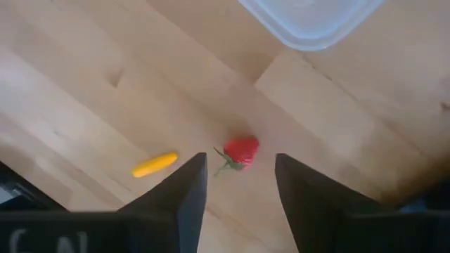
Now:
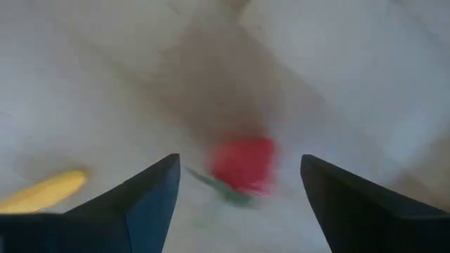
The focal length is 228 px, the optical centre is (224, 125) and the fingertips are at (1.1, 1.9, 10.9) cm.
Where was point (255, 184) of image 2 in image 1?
[246, 160]
